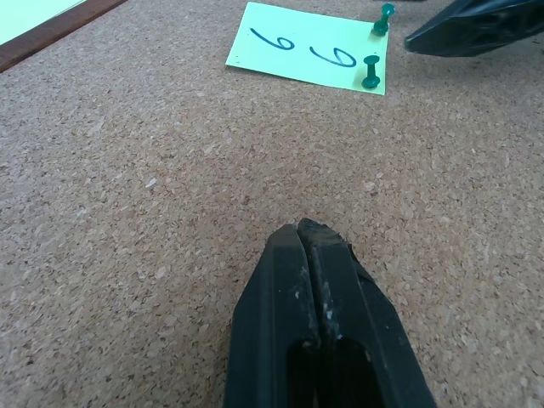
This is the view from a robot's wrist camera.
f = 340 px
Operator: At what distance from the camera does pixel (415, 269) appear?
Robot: ~0.102 meters
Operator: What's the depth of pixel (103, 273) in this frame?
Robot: ~0.100 meters
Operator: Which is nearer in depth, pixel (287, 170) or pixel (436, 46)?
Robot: pixel (287, 170)
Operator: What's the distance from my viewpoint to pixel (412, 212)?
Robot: ~0.115 meters
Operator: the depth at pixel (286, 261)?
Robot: ~0.075 meters
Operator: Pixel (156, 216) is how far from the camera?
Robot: ~0.112 meters
